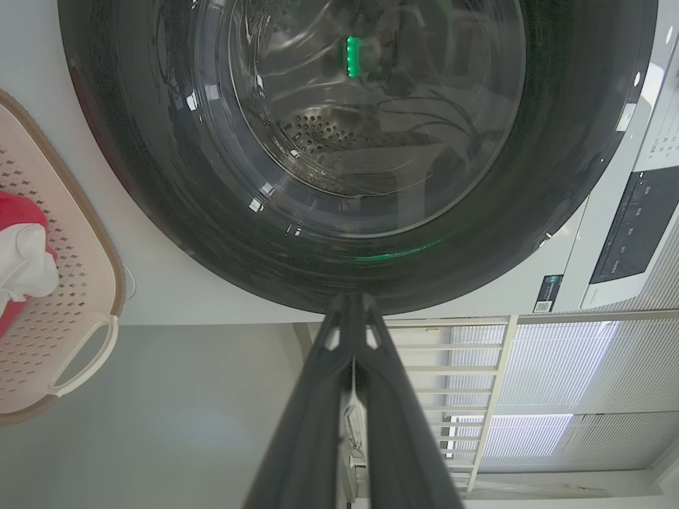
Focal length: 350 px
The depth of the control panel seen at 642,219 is 0.400 meters.
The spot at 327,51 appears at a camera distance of 0.354 meters.
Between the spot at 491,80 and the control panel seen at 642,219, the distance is 0.272 meters.
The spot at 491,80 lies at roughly 0.323 meters from the camera.
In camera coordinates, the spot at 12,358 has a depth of 0.389 meters.
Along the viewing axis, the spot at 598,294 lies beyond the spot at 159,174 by 0.106 meters.
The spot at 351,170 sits 0.412 meters from the camera.
